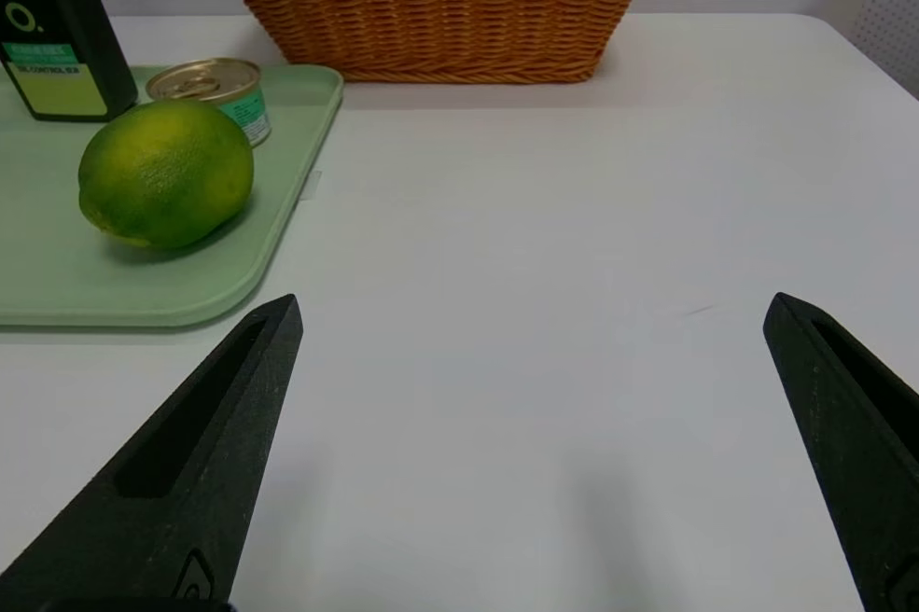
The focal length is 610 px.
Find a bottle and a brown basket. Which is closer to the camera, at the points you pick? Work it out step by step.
Bottle: at (57, 45), depth ≈ 36.1 cm
Brown basket: at (388, 40), depth ≈ 42.1 cm
Depths: 36.1 < 42.1
Answer: bottle
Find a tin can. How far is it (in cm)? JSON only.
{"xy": [215, 80], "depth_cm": 36.0}
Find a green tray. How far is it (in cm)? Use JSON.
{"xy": [40, 271], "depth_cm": 28.5}
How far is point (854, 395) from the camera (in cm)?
9.7
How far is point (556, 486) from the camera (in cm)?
20.2
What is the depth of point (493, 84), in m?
0.453
